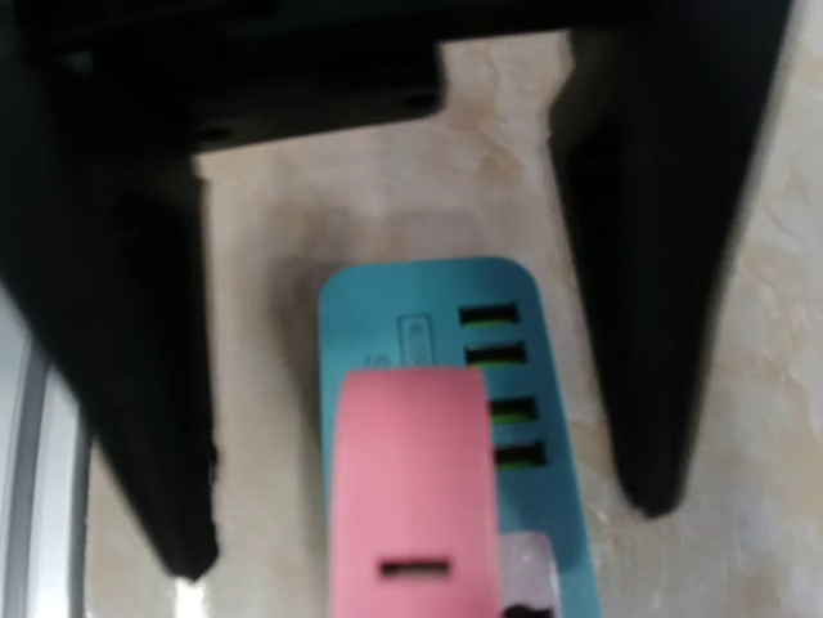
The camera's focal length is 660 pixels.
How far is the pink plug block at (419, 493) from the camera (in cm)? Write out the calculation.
Real size ≈ 1.7 cm
Edge pixels: (332, 493), (495, 493)
Size in the image = 495 - 332 = 163 px
Depth = focal length * real size / size in the image = 660 * 1.7 / 163 = 6.9 cm
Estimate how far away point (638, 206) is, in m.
0.078
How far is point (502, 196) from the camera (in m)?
0.193
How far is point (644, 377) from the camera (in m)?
0.083
